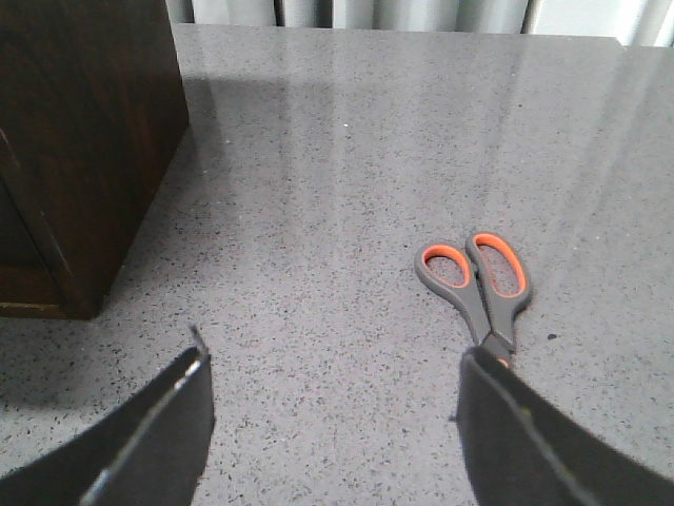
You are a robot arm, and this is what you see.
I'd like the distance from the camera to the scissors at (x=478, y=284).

363 mm

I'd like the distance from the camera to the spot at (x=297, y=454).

279 mm

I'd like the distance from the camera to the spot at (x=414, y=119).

532 mm

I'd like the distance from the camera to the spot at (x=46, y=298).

327 mm

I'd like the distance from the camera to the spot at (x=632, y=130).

517 mm

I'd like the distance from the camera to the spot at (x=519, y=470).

83 mm

